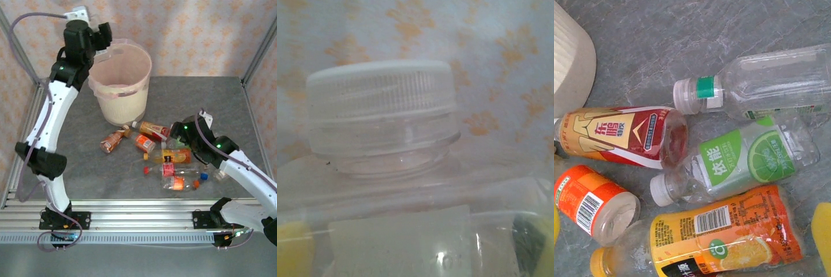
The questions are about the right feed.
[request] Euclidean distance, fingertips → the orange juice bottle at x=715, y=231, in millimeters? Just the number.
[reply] 139
